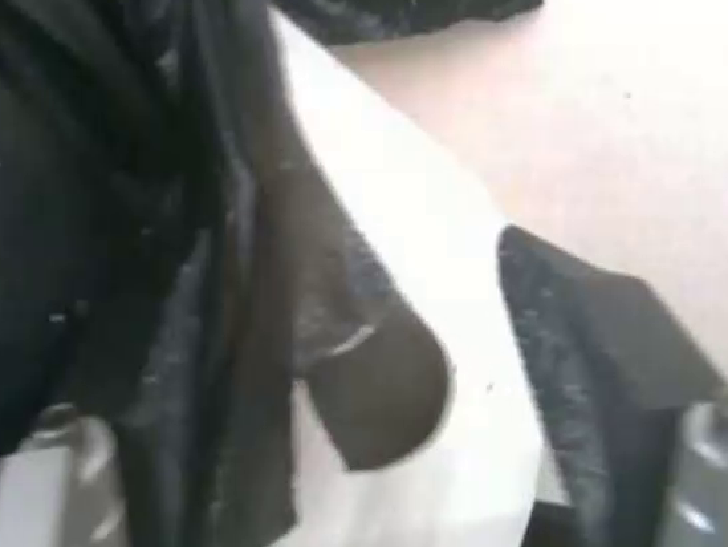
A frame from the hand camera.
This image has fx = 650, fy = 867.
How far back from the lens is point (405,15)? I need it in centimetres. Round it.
37
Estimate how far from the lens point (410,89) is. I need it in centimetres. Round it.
41
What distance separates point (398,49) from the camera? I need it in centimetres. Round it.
40
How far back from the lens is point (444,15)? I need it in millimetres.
367
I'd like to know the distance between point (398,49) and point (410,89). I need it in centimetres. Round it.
2
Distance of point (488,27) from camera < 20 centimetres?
no
